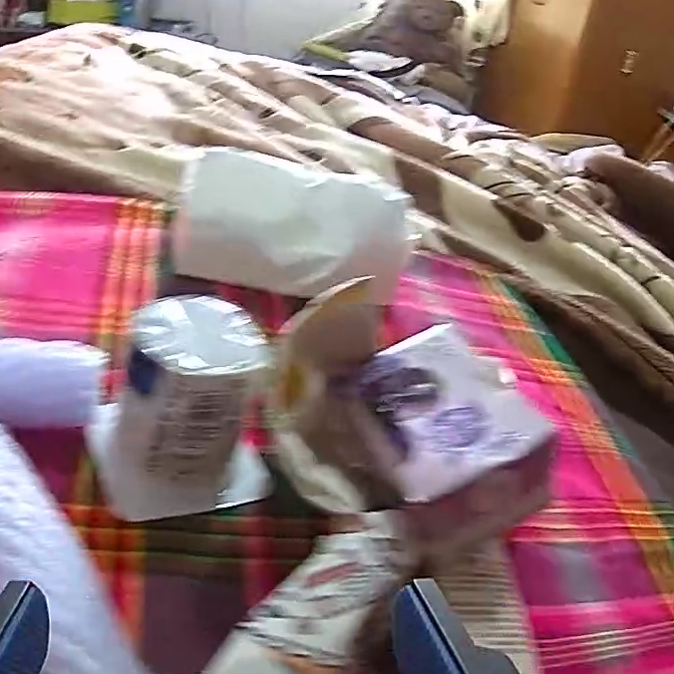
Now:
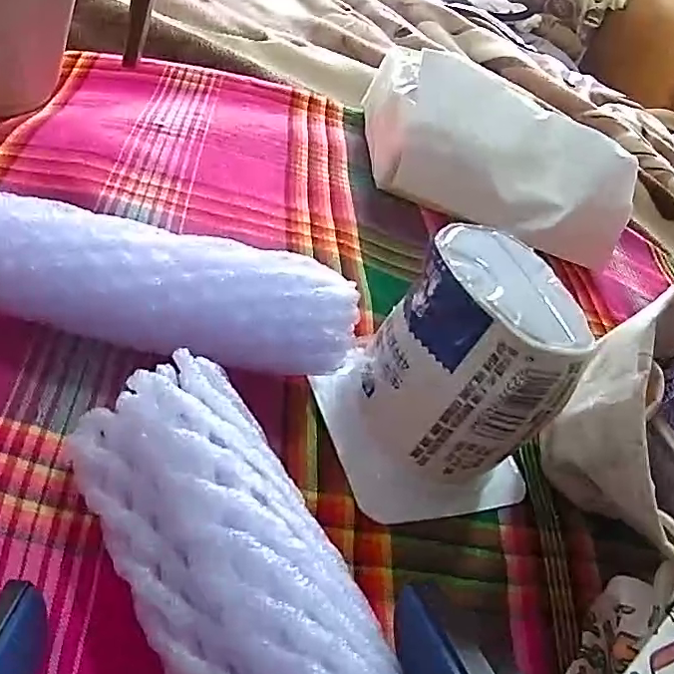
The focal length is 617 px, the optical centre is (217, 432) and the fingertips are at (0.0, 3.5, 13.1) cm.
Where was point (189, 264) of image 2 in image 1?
out of view
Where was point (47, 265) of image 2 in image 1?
out of view
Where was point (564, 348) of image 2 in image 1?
[221, 371]
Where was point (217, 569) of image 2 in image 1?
out of view
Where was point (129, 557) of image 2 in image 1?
out of view
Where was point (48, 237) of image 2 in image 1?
out of view
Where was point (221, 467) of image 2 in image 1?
out of view
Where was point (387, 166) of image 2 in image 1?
[176, 256]
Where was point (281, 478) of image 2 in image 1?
[35, 489]
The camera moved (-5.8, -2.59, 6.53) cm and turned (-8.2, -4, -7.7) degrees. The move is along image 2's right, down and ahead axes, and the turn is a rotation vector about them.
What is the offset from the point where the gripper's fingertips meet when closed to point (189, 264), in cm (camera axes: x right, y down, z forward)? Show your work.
In image 1: out of view, so can't triangulate
Depth: about 15.0 cm
Right of the camera = (x - centre x) * depth / focal length = (189 - 217) * 15.0 / 617 = -0.7 cm
Down from the camera = (y - centre y) * depth / focal length = (264 - 432) * 15.0 / 617 = -4.1 cm
From the fingertips = (right, down, depth) - fingertips = (-0.7, -4.1, 15.0) - (0.0, 3.5, 13.1) = (-0.7, -7.6, 1.9) cm
If I closed now, would that point be between the fingertips? no
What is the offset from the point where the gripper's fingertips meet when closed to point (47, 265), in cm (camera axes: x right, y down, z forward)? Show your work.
In image 1: out of view, so can't triangulate
Depth: about 14.3 cm
Right of the camera: about -4.2 cm
Down from the camera: about -4.1 cm
From the fingertips = (right, down, depth) - fingertips = (-4.2, -4.1, 14.3) - (0.0, 3.5, 13.1) = (-4.2, -7.6, 1.2) cm
If I closed now, would that point be between the fingertips? no
